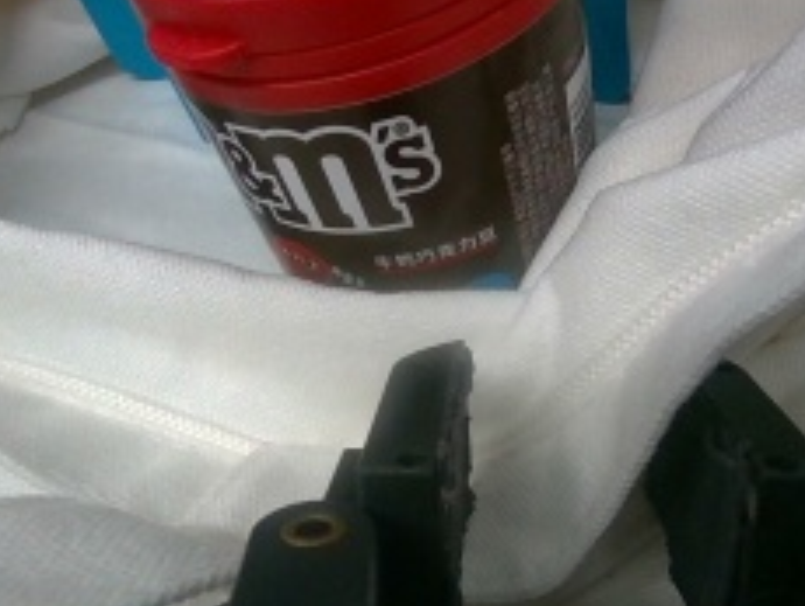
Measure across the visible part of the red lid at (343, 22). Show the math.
Real size ≈ 4.8 cm
Edge pixels: (148, 22), (530, 22)
Size in pixels = 530 - 148 = 382 px
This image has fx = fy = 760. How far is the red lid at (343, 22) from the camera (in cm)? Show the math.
Depth = focal length · real size / size in pixels = 760 · 4.8 / 382 = 9.5 cm
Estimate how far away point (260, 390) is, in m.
0.120
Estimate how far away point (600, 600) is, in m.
0.103
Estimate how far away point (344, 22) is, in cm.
8.7
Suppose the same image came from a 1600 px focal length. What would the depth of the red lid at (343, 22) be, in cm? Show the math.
Depth = focal length · real size / size in pixels = 1600 · 4.8 / 382 = 20.1 cm
